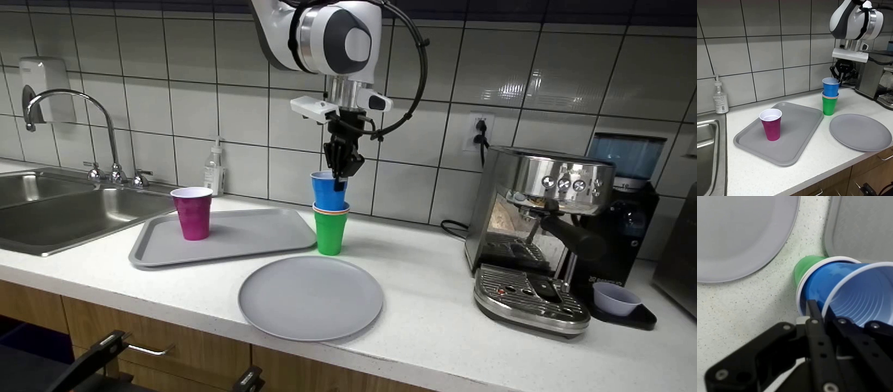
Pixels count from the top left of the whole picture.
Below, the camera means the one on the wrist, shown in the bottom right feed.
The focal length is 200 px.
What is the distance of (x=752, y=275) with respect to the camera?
33.1cm

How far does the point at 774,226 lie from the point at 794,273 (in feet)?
0.271

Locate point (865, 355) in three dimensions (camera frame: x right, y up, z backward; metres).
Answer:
(0.031, -0.027, -0.091)

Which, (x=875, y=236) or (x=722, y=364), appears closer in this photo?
(x=722, y=364)

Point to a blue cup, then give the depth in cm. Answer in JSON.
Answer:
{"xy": [823, 274], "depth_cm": 18.1}

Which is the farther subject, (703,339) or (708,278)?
(703,339)

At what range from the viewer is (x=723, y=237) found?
29.3 centimetres

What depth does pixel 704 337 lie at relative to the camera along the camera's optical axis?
35.6 centimetres

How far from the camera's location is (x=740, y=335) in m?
0.370

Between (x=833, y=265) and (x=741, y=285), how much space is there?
7.54 inches

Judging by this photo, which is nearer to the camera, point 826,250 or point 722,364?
point 722,364

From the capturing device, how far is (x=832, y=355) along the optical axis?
9.1 cm

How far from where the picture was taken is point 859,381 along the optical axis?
8.5cm

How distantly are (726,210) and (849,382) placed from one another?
280 millimetres

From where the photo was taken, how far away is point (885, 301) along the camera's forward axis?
19.0 centimetres

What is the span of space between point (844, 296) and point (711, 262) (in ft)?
0.670

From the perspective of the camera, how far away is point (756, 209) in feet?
0.949

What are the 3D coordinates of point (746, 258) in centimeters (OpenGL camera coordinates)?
(-7.7, 5.6, -30.9)
